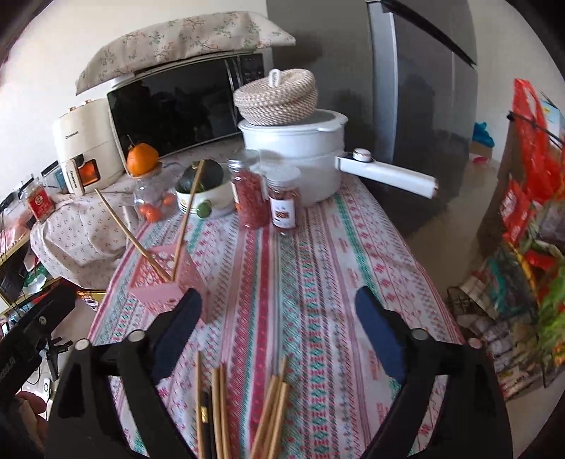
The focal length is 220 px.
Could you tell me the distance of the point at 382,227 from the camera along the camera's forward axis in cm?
39.4

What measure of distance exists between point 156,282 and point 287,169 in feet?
0.881

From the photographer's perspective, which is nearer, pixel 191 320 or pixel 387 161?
pixel 191 320

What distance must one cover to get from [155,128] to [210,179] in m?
0.247

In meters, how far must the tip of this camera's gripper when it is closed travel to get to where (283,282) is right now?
0.202

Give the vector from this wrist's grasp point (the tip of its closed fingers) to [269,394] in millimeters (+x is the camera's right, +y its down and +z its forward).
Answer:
(-12, 142, 64)

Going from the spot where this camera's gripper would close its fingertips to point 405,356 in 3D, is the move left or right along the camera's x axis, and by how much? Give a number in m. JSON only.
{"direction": "right", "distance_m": 0.044}

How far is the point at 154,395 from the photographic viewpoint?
4.3cm

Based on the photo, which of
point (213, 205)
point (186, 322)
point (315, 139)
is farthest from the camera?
point (213, 205)

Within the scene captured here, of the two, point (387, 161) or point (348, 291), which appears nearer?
point (348, 291)

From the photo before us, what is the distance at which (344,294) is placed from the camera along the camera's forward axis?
0.971 ft

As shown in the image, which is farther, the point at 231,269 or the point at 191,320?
the point at 231,269

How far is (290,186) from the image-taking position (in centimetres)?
34.2

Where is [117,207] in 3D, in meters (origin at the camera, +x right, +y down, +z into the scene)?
(-0.477, -0.076, 0.510)

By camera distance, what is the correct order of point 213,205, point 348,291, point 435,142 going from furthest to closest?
point 435,142, point 213,205, point 348,291

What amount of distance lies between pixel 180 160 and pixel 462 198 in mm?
1516

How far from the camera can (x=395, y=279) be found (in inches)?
11.80

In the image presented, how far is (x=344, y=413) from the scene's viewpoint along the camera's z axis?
0.165 meters

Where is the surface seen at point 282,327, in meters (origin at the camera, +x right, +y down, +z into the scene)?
(0.005, 0.123, 0.267)

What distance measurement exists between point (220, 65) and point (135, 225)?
0.524m

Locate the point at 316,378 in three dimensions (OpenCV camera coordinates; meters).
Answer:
(0.044, 0.167, 0.207)

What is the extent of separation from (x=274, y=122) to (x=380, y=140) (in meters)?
0.295

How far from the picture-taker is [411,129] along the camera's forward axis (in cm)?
45.1

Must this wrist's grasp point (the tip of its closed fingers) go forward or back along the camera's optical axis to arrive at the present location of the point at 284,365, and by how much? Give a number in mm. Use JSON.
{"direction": "forward", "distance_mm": 94}

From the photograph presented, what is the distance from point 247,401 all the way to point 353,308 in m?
0.183

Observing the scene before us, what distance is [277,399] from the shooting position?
7.45 inches

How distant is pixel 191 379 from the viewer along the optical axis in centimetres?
21.3
